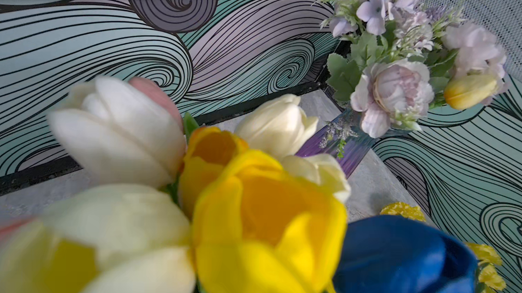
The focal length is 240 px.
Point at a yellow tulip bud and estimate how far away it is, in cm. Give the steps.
Position in the image: (467, 90)
Opposite edges: (467, 75), (474, 104)
Size in pixels = sqrt((474 - 467)**2 + (104 - 75)**2) = 30 px
Actual size ~ 3.1 cm
Depth = focal length * actual size / size in pixels = 240 * 3.1 / 30 = 24.8 cm
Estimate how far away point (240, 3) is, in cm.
37.2
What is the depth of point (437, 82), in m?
0.28
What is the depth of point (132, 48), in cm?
33.2
